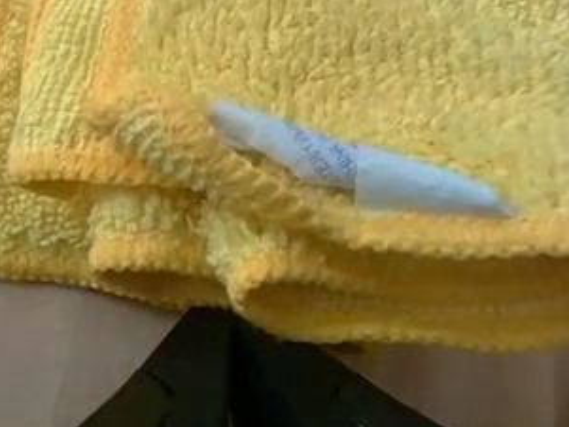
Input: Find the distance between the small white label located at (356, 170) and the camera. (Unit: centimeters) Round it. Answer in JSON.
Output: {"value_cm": 7}
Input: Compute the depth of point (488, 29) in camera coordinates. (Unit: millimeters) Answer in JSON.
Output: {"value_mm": 86}
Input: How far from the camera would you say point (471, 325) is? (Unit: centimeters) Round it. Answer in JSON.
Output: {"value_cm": 9}
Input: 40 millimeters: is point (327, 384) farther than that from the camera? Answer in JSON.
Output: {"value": true}
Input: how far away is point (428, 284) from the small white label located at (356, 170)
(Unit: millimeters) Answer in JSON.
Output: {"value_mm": 20}
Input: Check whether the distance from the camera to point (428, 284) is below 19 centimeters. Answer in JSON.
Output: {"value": true}
